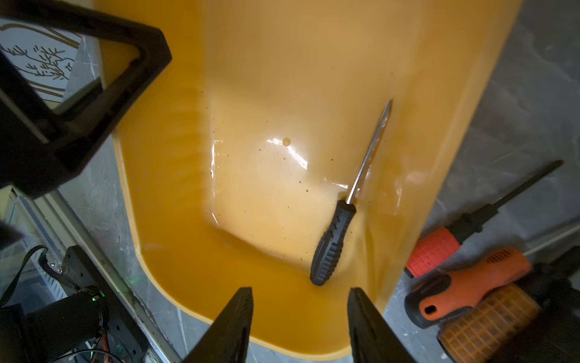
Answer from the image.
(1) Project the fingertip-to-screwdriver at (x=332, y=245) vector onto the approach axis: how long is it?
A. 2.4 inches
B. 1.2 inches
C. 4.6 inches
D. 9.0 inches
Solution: A.
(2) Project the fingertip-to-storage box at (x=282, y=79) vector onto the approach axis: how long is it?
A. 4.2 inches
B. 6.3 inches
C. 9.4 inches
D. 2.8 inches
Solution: A.
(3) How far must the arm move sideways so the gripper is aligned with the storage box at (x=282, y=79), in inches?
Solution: left 0.4 inches
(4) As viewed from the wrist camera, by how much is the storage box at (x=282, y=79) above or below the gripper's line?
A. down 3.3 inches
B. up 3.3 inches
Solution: B.
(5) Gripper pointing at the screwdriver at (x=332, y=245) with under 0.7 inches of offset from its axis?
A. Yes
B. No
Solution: B.
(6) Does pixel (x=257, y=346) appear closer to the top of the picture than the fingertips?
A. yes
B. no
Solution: B.
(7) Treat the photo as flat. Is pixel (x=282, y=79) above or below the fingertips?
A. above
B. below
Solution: A.
